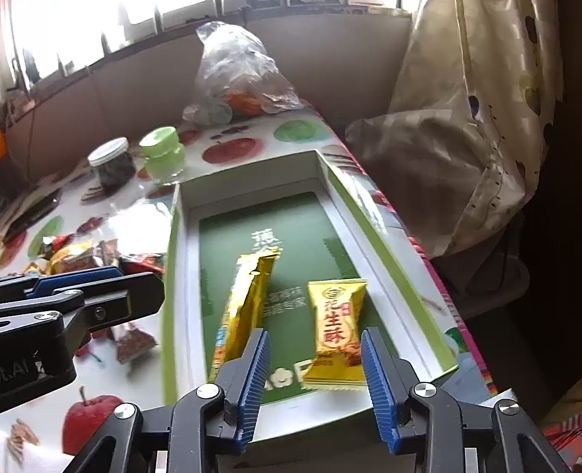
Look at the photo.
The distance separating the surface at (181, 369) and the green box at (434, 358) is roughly 15.0 centimetres.
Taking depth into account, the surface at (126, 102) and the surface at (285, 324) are 65.0 centimetres apart.
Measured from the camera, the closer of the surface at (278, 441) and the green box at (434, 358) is the surface at (278, 441).
